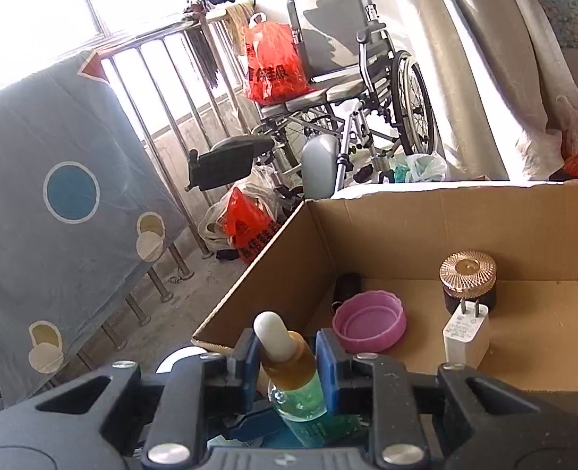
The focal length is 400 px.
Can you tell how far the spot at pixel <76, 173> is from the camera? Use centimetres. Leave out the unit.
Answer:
127.5
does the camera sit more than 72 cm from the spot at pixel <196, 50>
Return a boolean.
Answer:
True
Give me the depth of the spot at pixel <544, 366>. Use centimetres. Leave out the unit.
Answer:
28.1
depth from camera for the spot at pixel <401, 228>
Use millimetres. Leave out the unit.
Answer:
420
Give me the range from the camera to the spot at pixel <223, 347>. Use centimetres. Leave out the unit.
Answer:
29.4
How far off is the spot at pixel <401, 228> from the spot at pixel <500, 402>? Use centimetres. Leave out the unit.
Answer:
35.8
